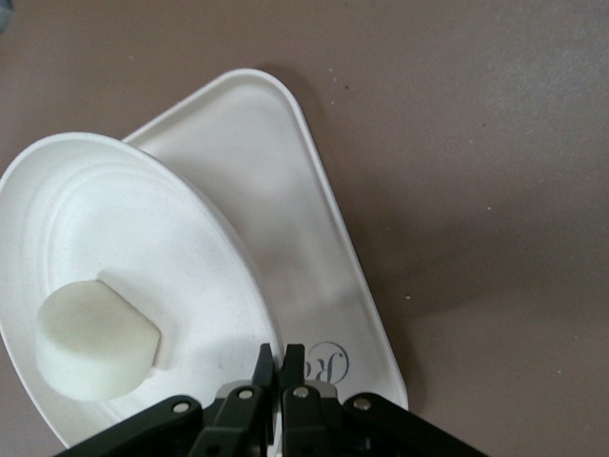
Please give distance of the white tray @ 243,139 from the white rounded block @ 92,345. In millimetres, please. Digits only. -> 128
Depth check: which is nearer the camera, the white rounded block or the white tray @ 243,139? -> white rounded block
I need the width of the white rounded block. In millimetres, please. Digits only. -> 63
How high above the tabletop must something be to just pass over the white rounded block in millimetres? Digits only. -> 91
